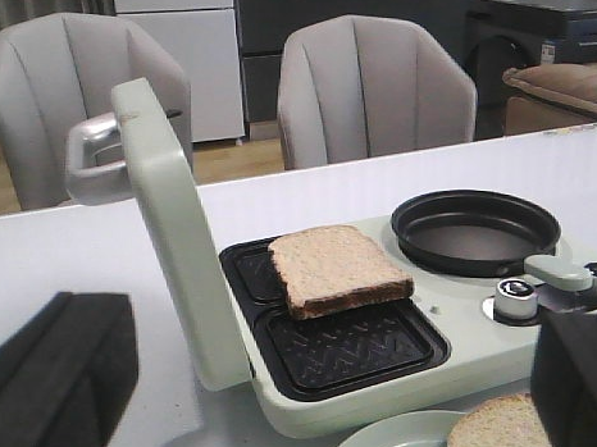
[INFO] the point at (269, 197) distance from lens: 35.4 in
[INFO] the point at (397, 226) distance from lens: 24.7 in
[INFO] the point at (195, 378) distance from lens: 21.4 in
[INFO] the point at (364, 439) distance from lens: 17.6 in
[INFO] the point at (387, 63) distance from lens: 58.1 in
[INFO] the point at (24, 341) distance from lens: 3.7 in
